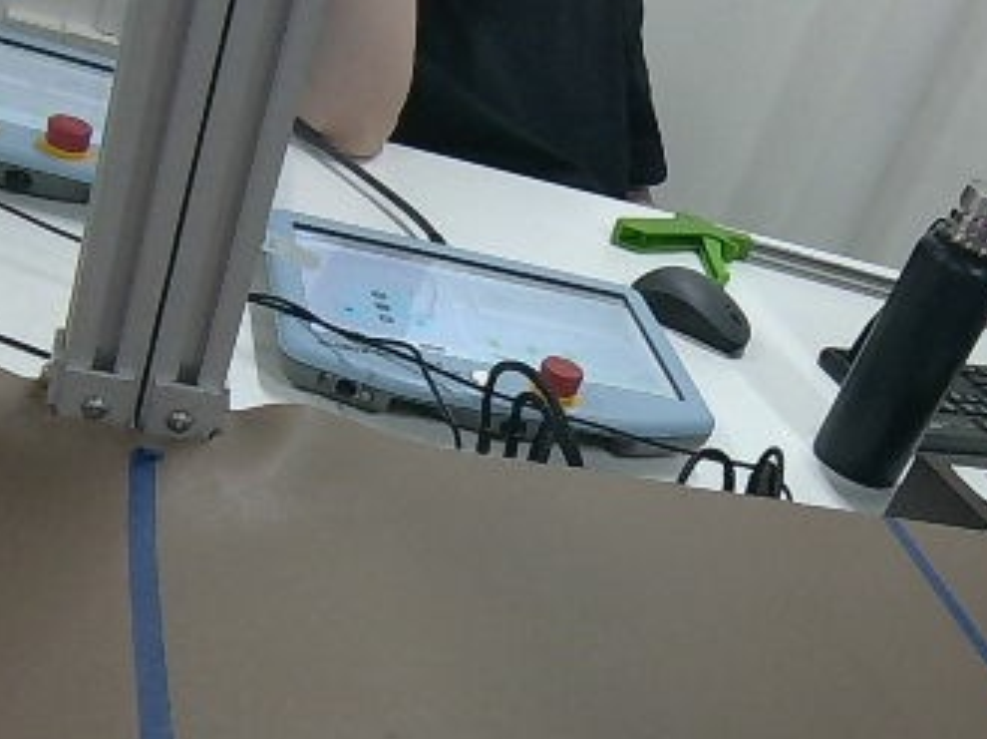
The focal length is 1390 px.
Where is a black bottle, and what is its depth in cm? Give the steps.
Pixel: (946, 291)
Edges: (880, 309), (964, 355)
Size in pixels = √((964 − 880)² + (355 − 309)²) = 96 px
Physical size ≈ 6.8 cm
Depth = focal length × physical size / size in pixels = 1390 × 6.8 / 96 = 98.5 cm
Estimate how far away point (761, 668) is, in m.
0.60
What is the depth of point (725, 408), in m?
1.06
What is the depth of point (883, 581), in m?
0.70
